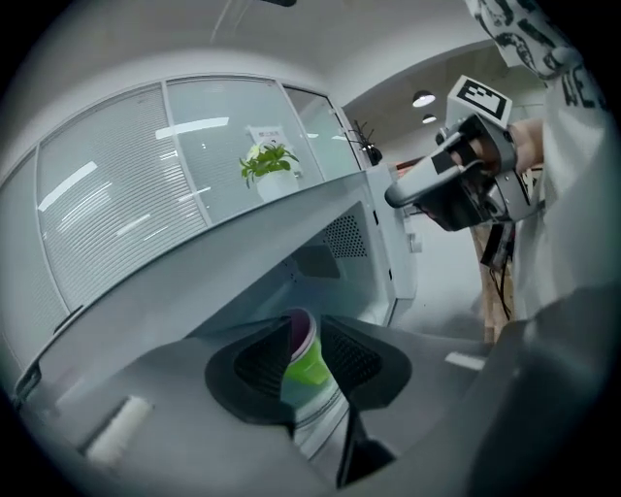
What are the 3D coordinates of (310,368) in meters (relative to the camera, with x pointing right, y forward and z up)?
(0.002, 0.122, -0.123)

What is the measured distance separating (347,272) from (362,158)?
88.21 inches

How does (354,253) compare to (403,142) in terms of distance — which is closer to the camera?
(354,253)

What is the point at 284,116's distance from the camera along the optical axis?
43.75 inches

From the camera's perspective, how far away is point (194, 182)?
0.693 m

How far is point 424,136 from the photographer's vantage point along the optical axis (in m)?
1.799

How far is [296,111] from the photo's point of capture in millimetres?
1247

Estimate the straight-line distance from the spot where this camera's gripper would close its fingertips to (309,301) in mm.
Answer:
204

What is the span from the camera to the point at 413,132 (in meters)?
1.849

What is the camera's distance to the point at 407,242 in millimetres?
209

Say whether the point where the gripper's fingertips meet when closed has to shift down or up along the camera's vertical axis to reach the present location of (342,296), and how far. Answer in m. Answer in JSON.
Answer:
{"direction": "down", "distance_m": 0.044}

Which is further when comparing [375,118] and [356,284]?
[375,118]

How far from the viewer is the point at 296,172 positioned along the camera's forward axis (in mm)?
1175

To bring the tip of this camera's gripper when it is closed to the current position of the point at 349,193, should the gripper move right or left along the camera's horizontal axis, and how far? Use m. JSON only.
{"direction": "right", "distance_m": 0.037}

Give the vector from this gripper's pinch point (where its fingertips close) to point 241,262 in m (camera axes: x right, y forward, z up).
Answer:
(-0.041, -0.041, 0.045)

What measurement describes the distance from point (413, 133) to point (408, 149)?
1.009 ft

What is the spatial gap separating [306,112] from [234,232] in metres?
2.009

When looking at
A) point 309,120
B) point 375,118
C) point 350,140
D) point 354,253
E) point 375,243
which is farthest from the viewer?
point 375,118

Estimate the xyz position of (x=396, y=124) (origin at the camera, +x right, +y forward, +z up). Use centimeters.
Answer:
(158.2, 192.8, 217.9)

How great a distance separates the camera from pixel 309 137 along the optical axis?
128.2 centimetres

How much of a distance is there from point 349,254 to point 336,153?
184.2 centimetres

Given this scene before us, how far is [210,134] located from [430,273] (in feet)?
4.352

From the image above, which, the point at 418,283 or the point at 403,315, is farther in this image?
the point at 418,283

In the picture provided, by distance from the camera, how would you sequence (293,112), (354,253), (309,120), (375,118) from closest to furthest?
(354,253), (293,112), (309,120), (375,118)

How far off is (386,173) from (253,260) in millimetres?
196

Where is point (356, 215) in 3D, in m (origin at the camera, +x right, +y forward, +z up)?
(0.063, 0.184, 0.041)

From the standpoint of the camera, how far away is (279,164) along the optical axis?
0.829ft
